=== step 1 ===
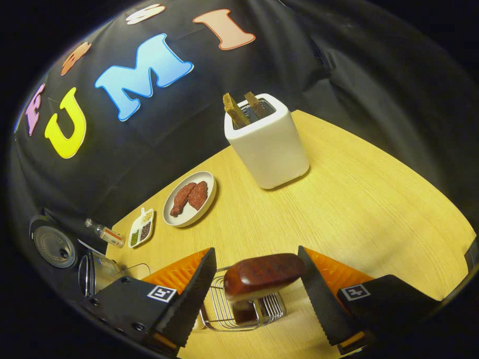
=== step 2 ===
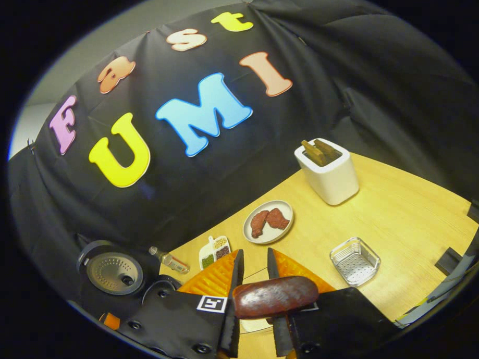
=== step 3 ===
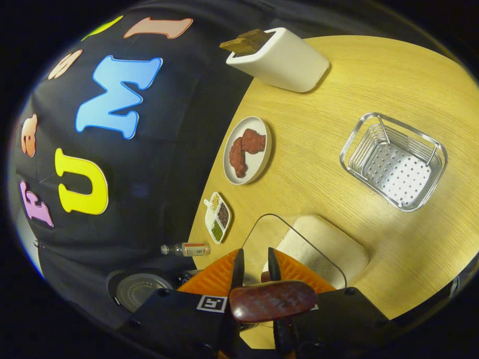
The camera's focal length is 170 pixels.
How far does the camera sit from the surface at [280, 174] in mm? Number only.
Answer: 358
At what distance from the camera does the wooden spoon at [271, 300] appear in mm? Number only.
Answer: 51
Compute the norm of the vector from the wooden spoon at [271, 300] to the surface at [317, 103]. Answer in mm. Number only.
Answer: 363
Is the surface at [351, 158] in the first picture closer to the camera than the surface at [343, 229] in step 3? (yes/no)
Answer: No
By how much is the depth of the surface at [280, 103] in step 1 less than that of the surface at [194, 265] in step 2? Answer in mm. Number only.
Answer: 362
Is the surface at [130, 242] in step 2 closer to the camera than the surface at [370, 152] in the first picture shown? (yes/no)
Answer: No
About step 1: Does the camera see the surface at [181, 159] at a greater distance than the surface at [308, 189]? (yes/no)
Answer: Yes
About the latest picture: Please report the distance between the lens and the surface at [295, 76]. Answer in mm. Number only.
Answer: 248
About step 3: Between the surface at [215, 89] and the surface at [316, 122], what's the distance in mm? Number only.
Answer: 460
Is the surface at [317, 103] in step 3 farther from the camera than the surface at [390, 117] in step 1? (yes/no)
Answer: No
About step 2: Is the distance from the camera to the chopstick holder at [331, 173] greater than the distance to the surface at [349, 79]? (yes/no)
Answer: No
